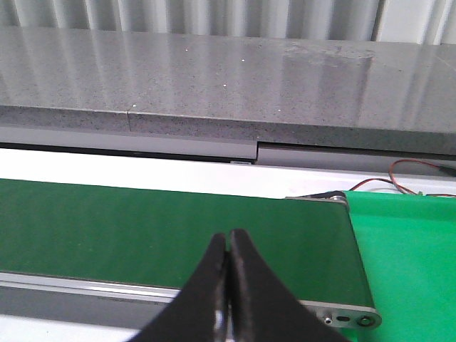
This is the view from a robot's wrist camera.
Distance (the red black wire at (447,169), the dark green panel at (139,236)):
53.5 centimeters
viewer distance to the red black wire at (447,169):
61.3 centimeters
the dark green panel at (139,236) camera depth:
38.9 centimeters
